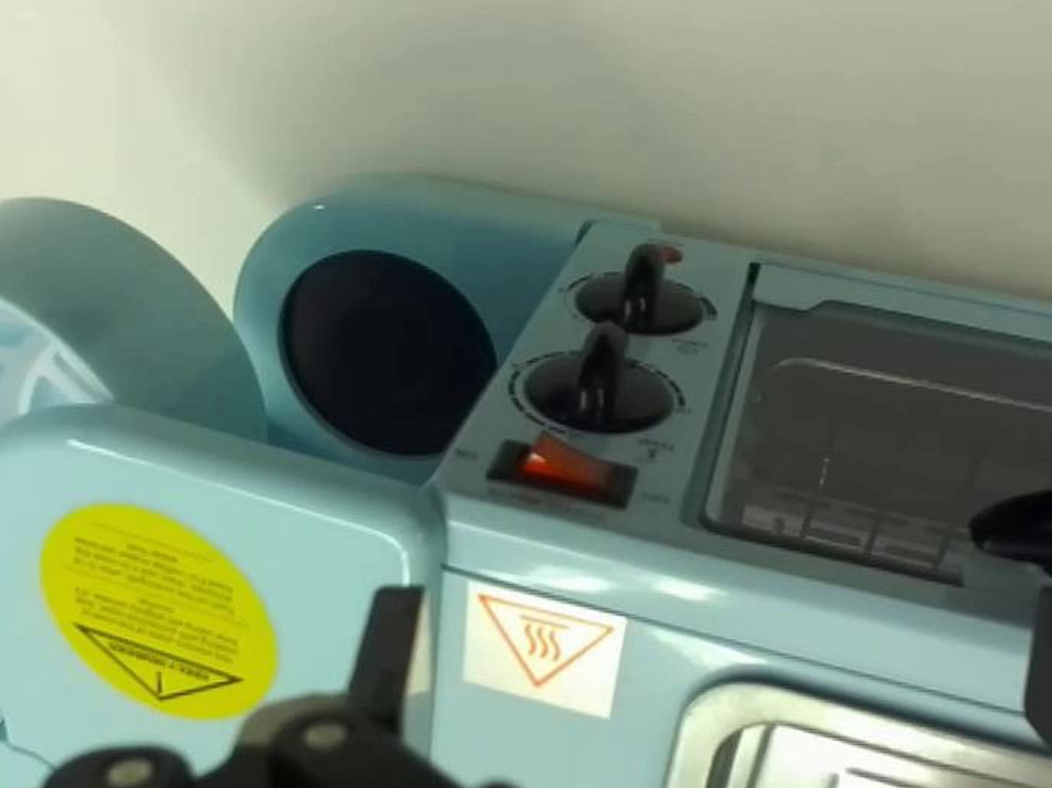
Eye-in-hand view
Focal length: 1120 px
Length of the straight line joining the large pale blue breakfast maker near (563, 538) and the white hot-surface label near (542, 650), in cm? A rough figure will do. About 3 centimetres, straight-line.
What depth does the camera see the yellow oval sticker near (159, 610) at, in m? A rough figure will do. It's roughly 0.26 metres from the lens.
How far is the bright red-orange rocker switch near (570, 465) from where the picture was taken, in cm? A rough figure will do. It's 24 centimetres away.
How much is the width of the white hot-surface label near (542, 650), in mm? Probably around 35 millimetres.
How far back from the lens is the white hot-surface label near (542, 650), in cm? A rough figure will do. I'd estimate 25 centimetres.
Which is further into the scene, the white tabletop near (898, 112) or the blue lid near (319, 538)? That's the white tabletop.
